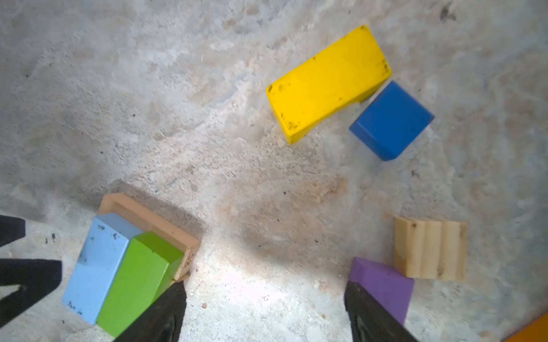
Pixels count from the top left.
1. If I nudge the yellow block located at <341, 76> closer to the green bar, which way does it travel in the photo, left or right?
left
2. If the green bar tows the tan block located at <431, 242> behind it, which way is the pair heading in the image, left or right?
left
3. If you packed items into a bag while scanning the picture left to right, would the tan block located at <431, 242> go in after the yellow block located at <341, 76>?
yes
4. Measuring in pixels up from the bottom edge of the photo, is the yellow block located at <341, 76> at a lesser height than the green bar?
no
